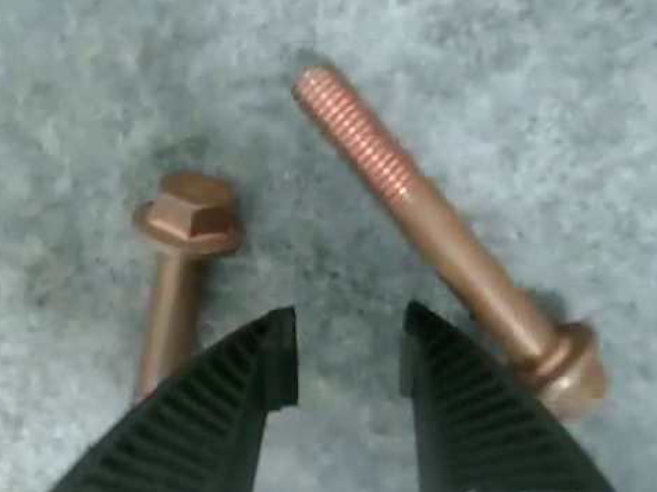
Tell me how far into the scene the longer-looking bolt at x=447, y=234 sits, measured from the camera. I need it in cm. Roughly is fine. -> 13
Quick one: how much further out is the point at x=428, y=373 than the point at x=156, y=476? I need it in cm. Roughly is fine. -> 2
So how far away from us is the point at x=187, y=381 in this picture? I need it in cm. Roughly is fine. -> 11
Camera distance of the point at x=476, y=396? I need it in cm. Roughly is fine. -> 10
